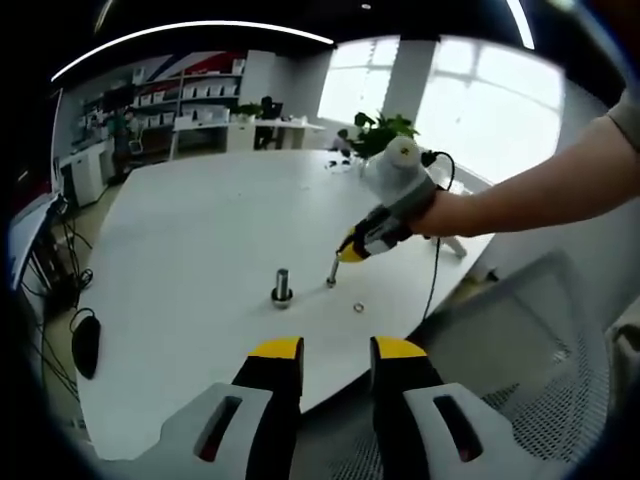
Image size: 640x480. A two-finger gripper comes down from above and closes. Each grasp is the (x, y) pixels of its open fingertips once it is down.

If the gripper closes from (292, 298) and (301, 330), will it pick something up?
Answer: No

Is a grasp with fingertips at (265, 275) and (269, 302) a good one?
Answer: No

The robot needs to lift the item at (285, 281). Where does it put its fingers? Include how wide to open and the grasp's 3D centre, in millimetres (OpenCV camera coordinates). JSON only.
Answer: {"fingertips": [[263, 284], [301, 290]], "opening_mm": 60, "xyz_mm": [-78, 67, 311]}

